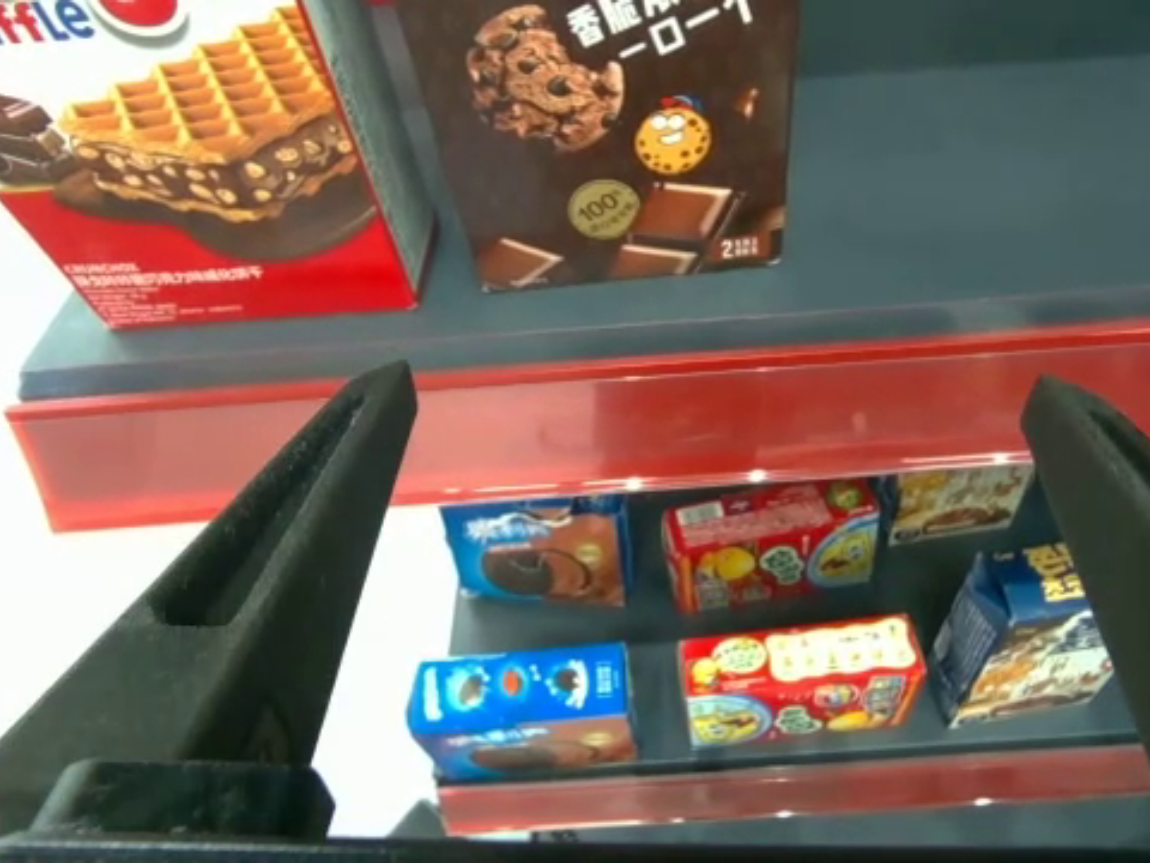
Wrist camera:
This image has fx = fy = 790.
The actual distance between the waffle box located at (612, 99) and the cookie box located at (796, 682) is close to 14.6 inches.
The longest visible dimension of the cookie box located at (796, 682) is 5.7 inches.
